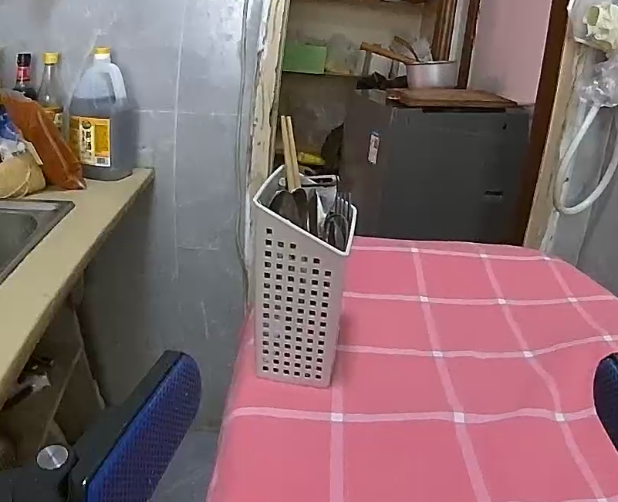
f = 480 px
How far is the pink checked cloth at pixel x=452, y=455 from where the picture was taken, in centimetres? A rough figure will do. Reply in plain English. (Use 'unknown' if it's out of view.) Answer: About 34 centimetres.
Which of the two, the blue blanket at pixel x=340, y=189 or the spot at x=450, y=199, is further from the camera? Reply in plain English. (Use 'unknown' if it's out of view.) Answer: unknown
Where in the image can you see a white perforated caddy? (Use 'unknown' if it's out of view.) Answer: x=299, y=297
